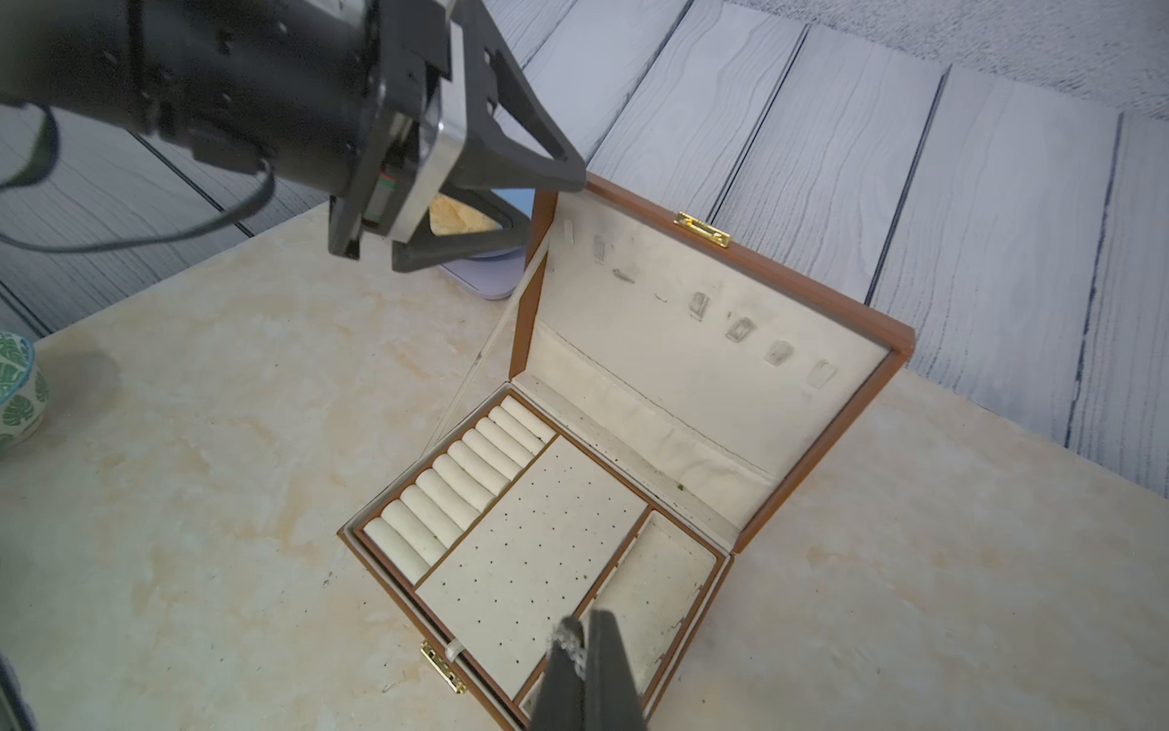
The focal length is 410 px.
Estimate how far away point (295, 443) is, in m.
0.374
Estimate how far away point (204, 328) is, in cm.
43.9
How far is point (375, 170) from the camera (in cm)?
15.0
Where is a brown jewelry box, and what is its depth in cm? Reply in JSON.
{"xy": [696, 369], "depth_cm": 26.8}
